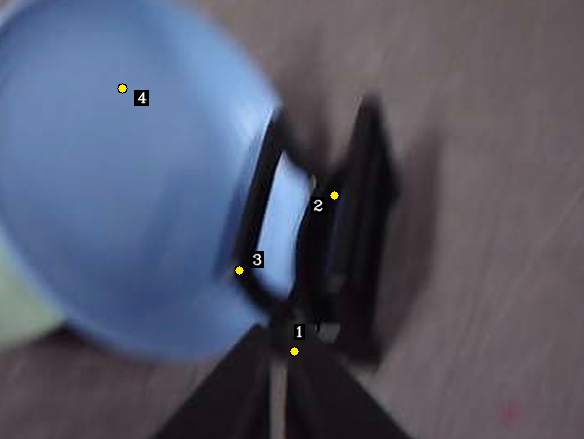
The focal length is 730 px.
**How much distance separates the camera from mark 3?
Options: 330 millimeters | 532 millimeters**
330 millimeters

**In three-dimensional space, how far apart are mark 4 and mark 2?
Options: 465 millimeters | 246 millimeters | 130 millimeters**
130 millimeters

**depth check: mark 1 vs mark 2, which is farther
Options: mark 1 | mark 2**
mark 2

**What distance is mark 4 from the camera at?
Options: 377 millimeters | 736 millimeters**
377 millimeters

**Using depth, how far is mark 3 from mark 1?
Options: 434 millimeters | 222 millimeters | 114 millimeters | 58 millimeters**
222 millimeters

